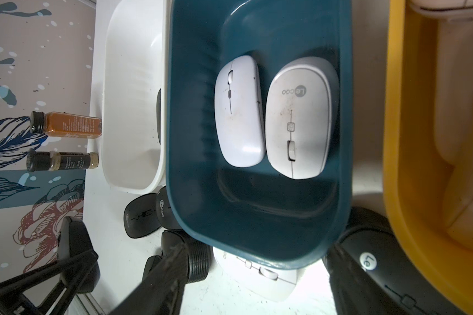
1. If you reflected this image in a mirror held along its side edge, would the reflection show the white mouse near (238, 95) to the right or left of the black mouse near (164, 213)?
left
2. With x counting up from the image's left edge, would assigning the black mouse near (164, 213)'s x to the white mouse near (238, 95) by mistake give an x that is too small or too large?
too small
